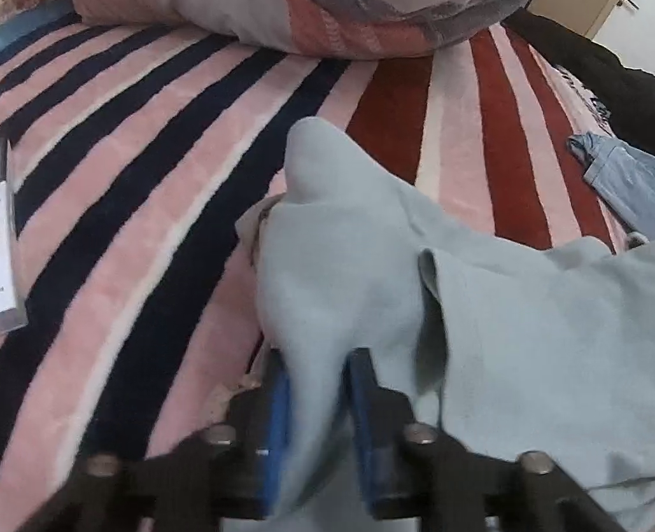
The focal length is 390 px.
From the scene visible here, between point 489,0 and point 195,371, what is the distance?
0.474 metres

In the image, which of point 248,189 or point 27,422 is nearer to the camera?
point 27,422

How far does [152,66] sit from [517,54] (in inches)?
31.98

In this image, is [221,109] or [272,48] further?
[272,48]

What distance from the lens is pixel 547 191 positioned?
16.01 inches

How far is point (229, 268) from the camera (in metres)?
0.227

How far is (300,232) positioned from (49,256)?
0.168 m

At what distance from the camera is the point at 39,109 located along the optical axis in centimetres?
24.8

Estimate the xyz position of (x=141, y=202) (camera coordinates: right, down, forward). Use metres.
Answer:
(-0.122, -0.042, 0.234)

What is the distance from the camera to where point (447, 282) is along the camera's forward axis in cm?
15.5

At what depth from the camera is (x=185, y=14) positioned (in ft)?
1.168

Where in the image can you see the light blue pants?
[543, 326]

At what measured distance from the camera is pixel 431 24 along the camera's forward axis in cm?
37.9

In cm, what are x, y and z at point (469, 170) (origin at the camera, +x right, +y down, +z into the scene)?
(14.5, -9.7, 37.1)

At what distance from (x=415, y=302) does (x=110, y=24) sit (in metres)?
0.470

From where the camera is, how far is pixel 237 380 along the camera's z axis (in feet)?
0.627

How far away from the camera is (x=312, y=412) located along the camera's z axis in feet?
0.366

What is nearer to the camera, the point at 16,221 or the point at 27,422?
the point at 27,422
